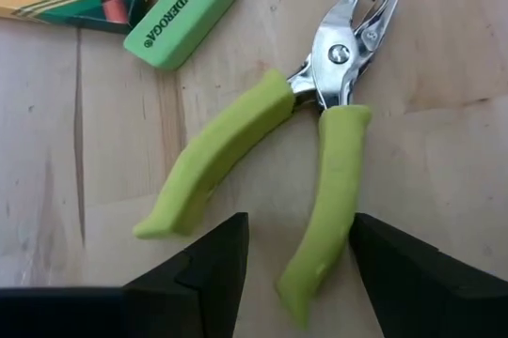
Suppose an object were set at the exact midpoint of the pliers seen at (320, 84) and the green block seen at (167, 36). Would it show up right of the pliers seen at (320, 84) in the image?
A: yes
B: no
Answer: B: no
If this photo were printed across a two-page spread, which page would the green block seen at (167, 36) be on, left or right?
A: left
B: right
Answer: A: left
